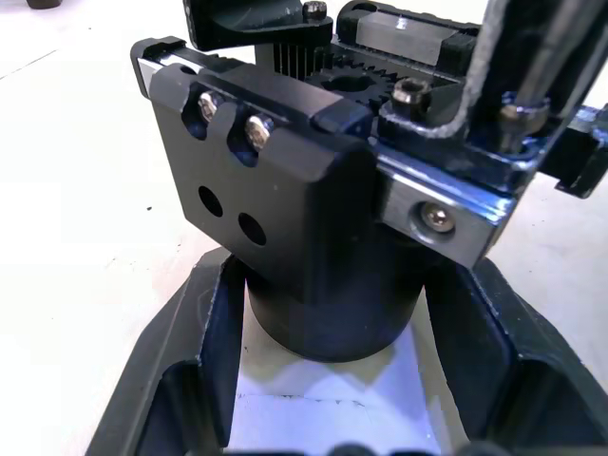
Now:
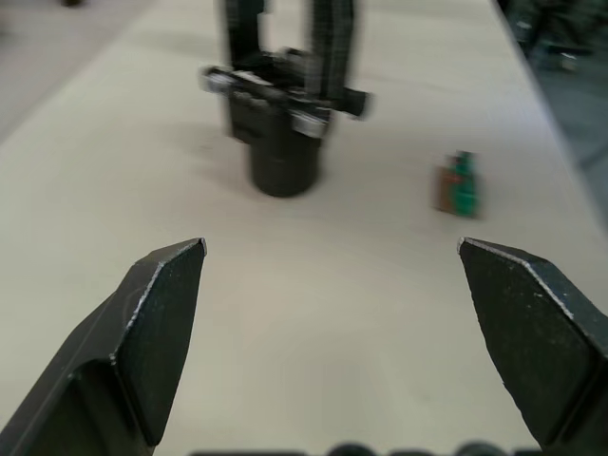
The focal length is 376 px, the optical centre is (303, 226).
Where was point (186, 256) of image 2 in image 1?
on the gripper
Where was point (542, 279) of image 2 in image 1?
on the gripper
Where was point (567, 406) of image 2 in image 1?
on the gripper
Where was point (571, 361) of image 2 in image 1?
on the gripper
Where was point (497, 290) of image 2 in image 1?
on the gripper
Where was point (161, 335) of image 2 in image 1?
on the gripper
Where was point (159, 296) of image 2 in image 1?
on the gripper
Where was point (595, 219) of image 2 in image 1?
out of view
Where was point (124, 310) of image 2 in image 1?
on the gripper
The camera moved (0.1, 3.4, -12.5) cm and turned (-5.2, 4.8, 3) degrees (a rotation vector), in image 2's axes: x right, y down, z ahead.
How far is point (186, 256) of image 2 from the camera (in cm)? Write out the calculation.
In image 1: it moves with the camera, so can't triangulate
Estimated depth ≈ 8.4 cm
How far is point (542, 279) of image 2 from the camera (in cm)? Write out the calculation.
In image 1: it moves with the camera, so can't triangulate
Estimated depth ≈ 7.0 cm
